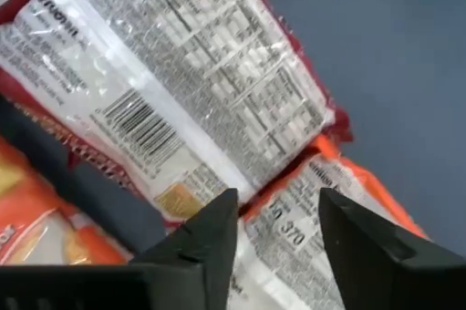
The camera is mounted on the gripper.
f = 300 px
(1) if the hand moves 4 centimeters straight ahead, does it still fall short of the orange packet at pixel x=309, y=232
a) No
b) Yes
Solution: a
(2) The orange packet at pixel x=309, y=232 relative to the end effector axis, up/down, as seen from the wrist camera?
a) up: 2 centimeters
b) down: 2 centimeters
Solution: b
